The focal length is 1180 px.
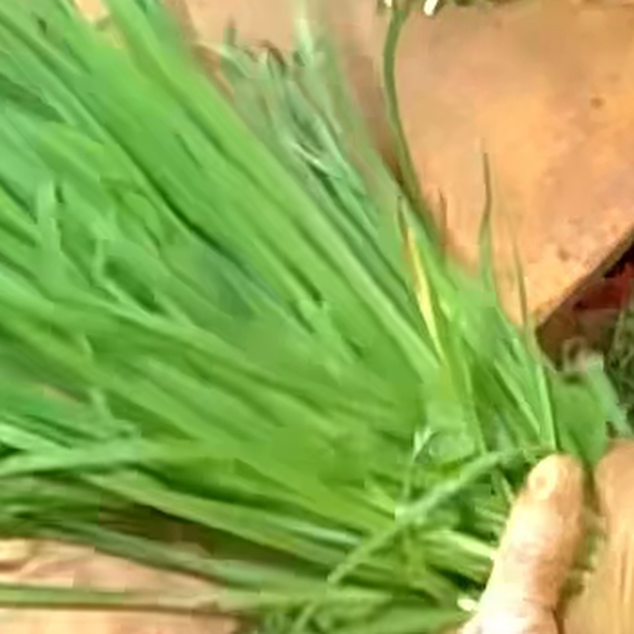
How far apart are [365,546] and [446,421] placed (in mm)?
47

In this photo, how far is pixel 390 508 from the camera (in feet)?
1.308

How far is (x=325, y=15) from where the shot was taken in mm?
588

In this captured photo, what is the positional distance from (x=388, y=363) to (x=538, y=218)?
0.470 ft

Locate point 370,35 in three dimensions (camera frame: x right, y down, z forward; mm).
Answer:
(27, -142, 585)

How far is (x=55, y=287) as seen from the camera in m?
0.440

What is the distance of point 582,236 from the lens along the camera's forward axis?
1.714 ft

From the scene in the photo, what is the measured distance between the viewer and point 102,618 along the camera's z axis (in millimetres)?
459

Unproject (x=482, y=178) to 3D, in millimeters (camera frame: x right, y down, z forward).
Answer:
(77, -64, 538)

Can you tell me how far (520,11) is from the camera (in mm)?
593

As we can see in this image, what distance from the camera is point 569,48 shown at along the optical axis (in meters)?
0.583

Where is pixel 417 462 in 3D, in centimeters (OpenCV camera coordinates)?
(3.4, 4.7, 39.5)

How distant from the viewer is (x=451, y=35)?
588 millimetres

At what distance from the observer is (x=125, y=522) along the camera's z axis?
0.457 m
